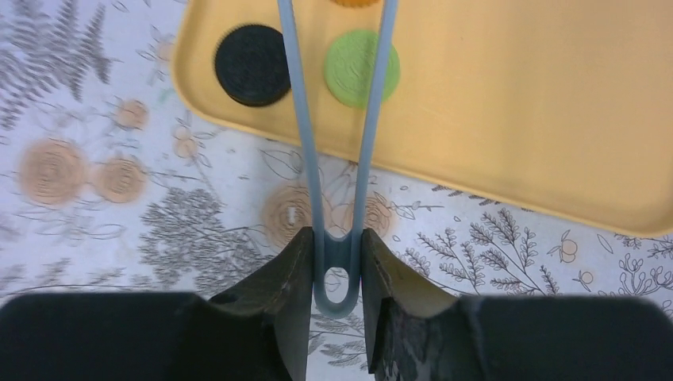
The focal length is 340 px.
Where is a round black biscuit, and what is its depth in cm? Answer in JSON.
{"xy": [251, 65], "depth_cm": 19.0}
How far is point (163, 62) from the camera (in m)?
0.21
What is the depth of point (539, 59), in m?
0.21
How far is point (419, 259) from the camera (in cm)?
20.0
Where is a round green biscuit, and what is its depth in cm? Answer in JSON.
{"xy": [360, 67], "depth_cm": 19.7}
